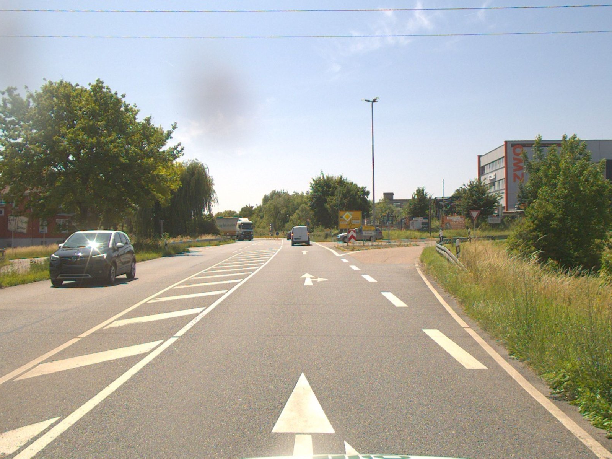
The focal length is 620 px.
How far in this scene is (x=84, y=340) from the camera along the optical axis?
349 inches

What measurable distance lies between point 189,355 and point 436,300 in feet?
23.3

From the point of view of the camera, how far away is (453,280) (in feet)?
49.6

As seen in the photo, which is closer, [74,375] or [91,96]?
[74,375]

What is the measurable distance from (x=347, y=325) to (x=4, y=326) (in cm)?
559

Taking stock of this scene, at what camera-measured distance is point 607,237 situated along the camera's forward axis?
46278 mm

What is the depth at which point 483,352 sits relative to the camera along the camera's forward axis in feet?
25.5

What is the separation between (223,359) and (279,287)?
30.0ft

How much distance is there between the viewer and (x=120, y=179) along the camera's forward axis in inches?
1649

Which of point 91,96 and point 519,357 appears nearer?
point 519,357

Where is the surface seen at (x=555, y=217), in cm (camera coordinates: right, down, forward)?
(1708, -80, 4173)

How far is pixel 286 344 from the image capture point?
848 centimetres

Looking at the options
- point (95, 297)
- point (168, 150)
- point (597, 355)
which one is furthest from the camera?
point (168, 150)

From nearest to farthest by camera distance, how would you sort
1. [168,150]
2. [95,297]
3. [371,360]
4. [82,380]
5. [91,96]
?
[82,380]
[371,360]
[95,297]
[91,96]
[168,150]

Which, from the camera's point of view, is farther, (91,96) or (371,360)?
(91,96)

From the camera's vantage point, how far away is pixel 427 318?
10861mm

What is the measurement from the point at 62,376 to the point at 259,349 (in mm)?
2472

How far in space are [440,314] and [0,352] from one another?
283 inches

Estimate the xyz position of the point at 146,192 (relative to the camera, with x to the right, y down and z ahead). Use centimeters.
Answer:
(-1213, -272, 4756)

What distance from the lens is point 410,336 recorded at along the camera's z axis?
8.96m

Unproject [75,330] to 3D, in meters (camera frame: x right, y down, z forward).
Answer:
(-3.53, 1.48, 9.63)

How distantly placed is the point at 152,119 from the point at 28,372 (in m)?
40.9

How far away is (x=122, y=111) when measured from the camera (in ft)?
172
